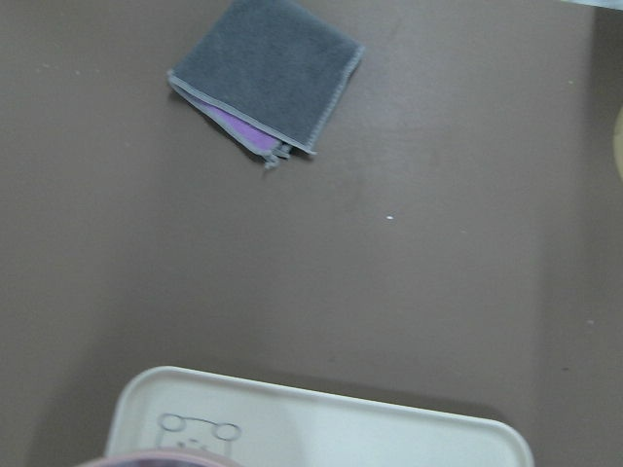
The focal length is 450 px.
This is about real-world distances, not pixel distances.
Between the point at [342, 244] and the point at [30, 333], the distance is 25.0 centimeters.
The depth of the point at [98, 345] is 34.4 centimeters.
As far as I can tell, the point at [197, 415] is 33.6 centimeters from the camera.
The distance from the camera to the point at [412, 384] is 34.9 centimeters.
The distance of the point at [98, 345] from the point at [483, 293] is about 30.4 centimeters.
